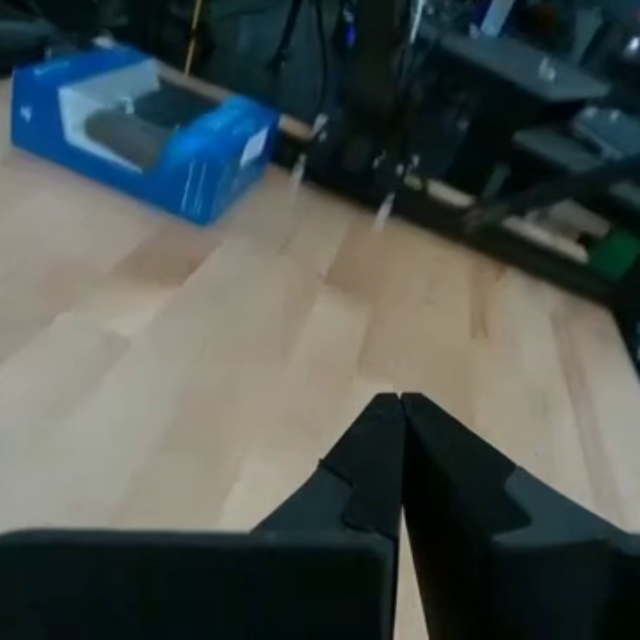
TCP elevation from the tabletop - 0.180 metres.
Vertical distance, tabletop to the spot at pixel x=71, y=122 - 0.040 metres.
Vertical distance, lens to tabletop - 0.251 metres.
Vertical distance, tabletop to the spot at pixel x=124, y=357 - 0.000 metres.
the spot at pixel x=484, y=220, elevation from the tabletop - 0.037 metres.
